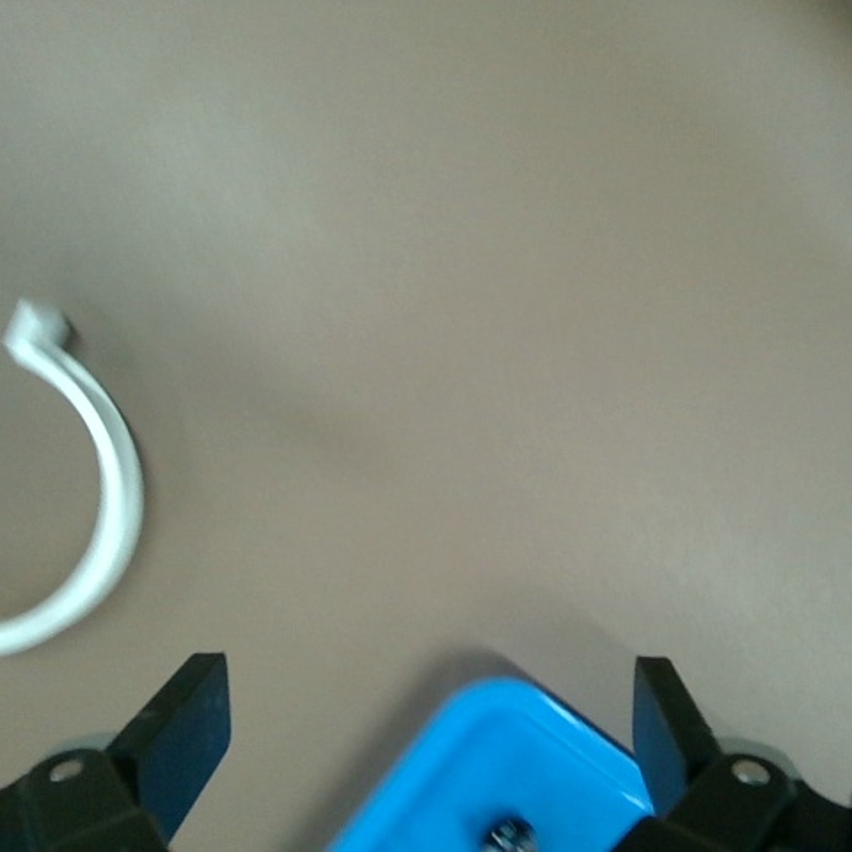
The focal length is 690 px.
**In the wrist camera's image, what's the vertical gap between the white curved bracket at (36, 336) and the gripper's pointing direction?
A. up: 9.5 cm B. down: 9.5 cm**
A

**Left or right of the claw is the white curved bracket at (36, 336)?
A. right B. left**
B

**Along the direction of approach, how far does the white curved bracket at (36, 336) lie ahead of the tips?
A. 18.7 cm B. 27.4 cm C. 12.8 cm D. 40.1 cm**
A

